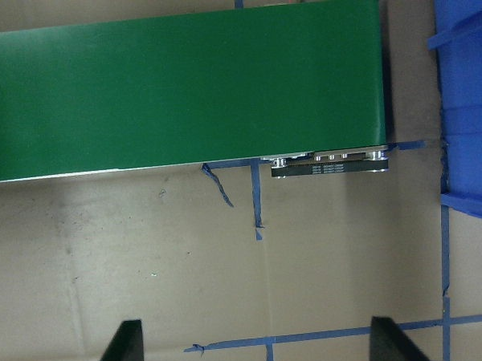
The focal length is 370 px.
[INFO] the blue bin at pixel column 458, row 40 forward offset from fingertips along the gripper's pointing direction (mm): 274
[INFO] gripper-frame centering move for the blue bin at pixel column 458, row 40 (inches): right by 9.6, then up by 7.8
